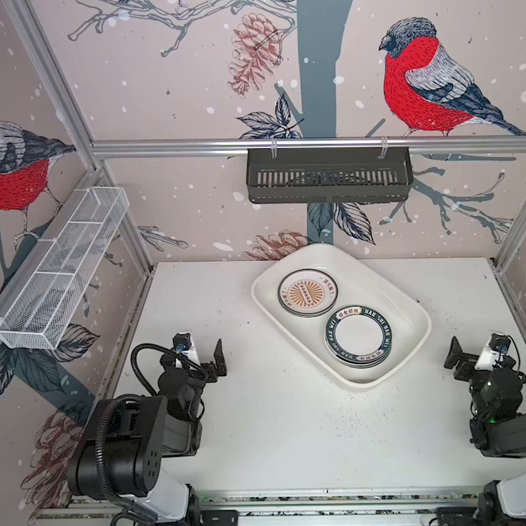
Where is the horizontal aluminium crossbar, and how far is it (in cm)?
(245, 149), 92.0 cm
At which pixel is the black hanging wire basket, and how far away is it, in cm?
(275, 175), 95.7 cm
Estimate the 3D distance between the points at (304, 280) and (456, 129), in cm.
58.0
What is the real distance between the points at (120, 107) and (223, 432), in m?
0.81
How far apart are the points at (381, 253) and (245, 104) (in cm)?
62.3
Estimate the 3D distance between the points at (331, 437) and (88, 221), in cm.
78.0
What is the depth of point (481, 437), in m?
0.70
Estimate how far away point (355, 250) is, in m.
1.23
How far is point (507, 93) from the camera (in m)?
0.88
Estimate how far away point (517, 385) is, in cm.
69.8
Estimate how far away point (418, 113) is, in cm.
91.6
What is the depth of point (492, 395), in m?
0.71
